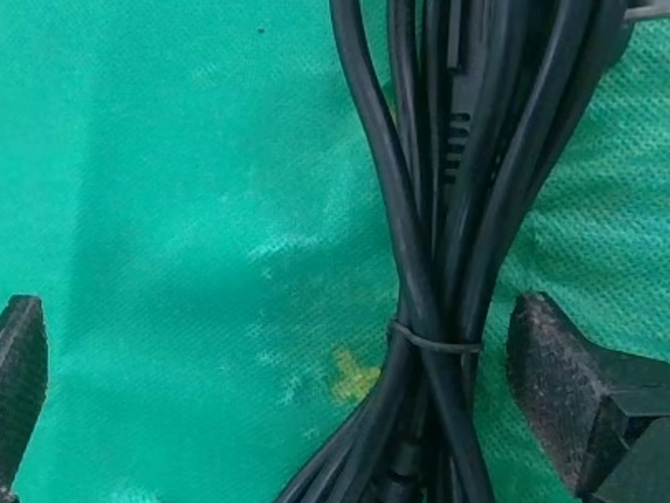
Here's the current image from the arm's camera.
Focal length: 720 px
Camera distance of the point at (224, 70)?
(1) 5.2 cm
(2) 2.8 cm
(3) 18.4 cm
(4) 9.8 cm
3

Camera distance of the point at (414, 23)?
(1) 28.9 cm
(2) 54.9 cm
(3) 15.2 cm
3

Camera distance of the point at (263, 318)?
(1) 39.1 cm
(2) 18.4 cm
2

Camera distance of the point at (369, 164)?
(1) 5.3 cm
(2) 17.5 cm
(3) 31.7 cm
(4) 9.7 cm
2

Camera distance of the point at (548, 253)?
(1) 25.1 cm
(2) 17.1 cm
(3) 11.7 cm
2

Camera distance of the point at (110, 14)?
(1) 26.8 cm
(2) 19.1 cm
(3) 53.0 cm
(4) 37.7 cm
2

